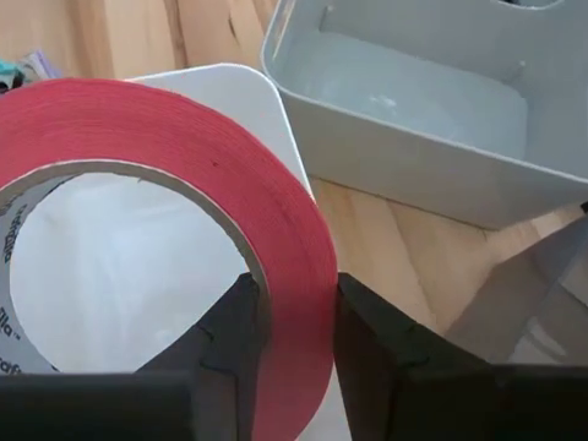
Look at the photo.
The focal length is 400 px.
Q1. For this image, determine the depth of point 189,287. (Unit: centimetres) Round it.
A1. Approx. 22 cm.

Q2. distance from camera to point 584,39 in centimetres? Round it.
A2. Approx. 26 cm.

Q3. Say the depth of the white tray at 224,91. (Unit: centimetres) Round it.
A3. Approx. 19 cm.

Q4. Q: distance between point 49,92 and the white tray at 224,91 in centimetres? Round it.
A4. Approx. 11 cm.

